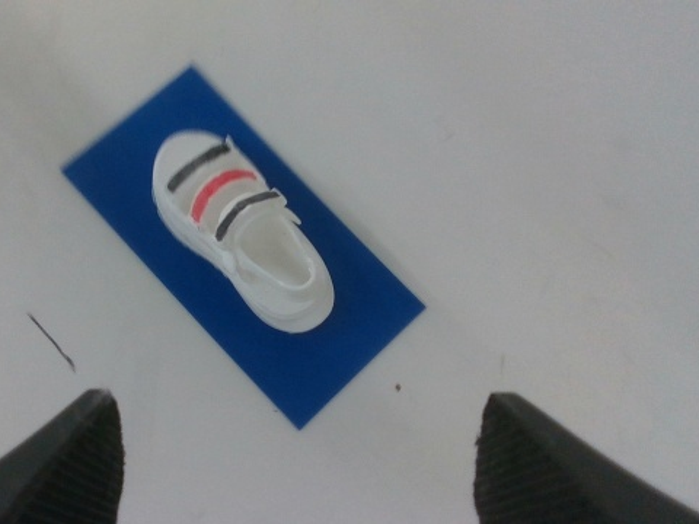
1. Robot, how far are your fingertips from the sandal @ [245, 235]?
21.9 cm
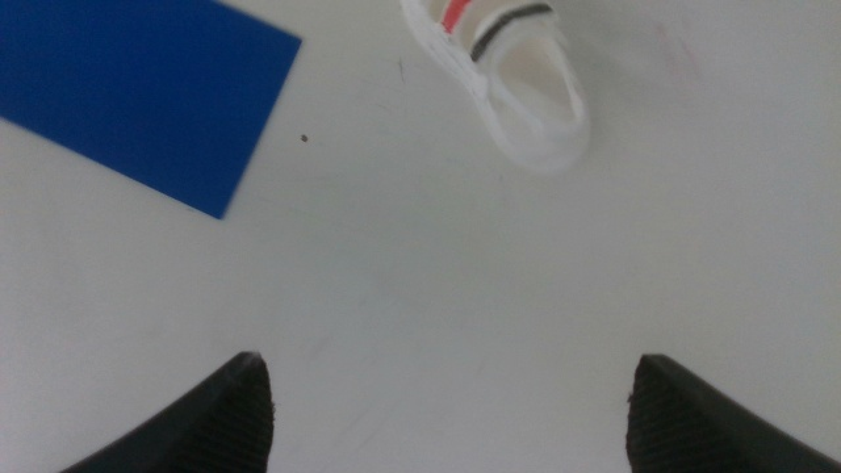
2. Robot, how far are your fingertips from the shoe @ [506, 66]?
22.4 cm
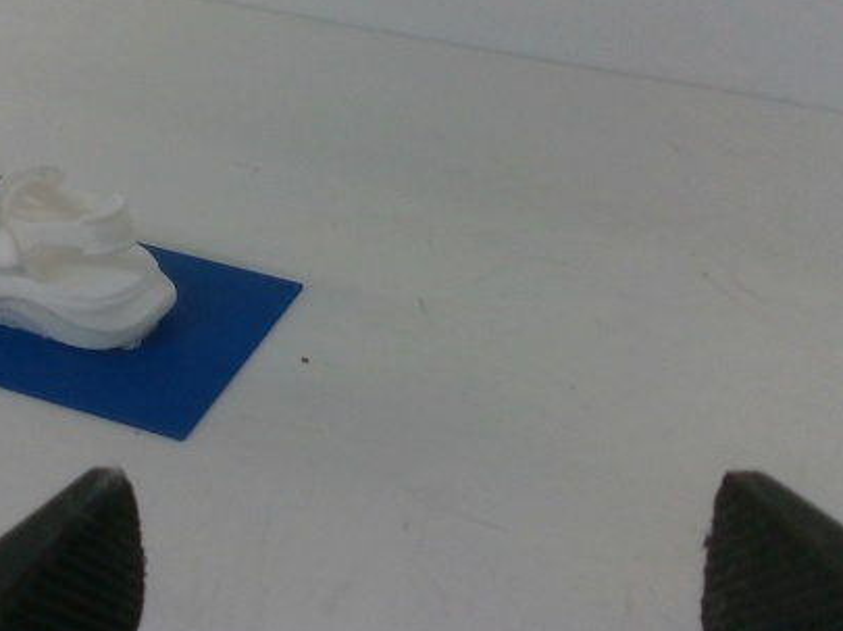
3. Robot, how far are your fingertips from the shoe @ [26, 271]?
25.7 cm
